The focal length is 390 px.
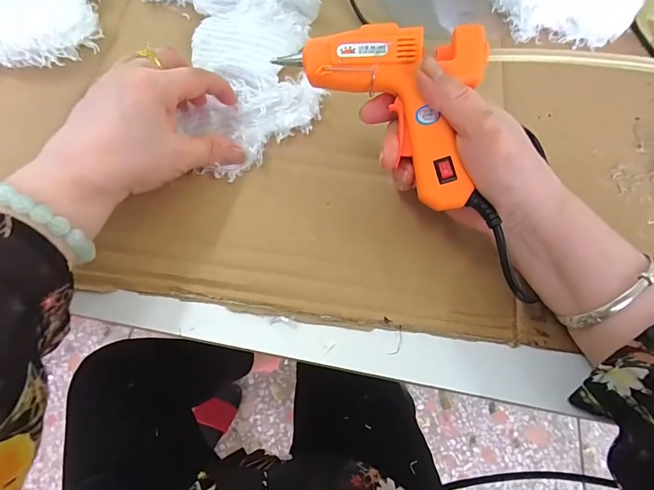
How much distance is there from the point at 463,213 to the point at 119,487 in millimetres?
445

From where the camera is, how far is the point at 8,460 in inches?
7.67

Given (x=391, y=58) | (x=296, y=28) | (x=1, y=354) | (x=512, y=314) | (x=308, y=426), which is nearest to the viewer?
(x=1, y=354)

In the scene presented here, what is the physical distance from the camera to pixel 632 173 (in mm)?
325

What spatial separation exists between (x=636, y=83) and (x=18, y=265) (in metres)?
0.506

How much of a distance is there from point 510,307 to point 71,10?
0.421 metres

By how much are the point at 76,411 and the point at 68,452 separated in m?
0.043

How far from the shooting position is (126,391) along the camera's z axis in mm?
463

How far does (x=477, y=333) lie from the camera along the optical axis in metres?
0.264

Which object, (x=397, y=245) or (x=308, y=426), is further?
(x=308, y=426)

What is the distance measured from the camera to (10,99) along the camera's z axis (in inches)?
12.31

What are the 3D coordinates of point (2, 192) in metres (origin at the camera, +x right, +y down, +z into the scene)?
(-0.166, -0.027, 0.200)

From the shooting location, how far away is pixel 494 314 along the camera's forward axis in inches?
10.62

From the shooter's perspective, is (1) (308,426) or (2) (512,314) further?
(1) (308,426)

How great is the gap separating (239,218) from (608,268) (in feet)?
0.770

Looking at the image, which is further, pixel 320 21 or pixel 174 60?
pixel 320 21

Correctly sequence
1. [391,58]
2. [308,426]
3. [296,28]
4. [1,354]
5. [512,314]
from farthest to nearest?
[308,426]
[296,28]
[512,314]
[391,58]
[1,354]

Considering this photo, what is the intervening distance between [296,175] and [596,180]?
24.5 cm

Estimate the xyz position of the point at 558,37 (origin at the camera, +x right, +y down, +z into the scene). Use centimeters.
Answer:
(22.6, -20.3, 38.2)

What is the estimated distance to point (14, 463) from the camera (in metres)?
0.198

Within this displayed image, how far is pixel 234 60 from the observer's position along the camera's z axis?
1.079 feet

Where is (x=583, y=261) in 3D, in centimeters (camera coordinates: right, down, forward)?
(15.0, 1.0, 22.9)

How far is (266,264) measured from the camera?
0.890ft
